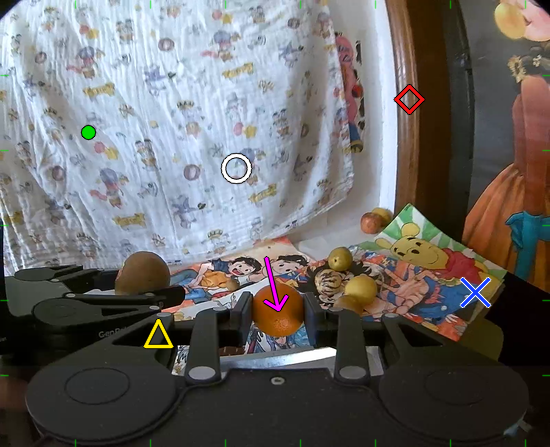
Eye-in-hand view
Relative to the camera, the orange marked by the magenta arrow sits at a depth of 12 cm.
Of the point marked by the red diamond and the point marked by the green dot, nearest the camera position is the point marked by the green dot.
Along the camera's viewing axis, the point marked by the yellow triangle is 7 cm out.
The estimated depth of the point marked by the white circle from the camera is 54 cm.
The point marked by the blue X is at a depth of 37 cm.
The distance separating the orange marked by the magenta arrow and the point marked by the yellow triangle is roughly 6 cm.
